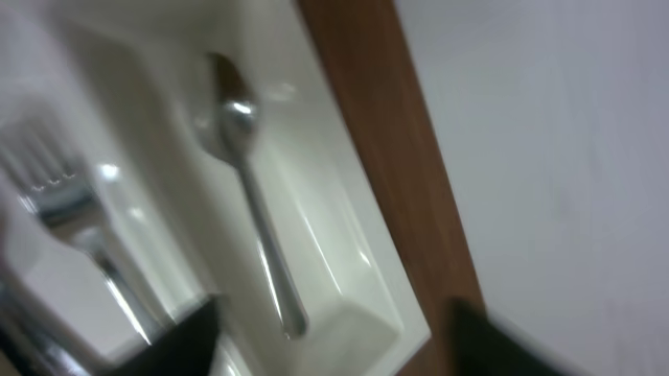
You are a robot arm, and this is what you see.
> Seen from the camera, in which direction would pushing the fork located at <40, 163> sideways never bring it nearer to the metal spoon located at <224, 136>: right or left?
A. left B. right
A
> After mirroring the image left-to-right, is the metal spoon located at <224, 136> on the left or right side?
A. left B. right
B
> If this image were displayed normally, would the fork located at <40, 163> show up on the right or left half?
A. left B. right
A
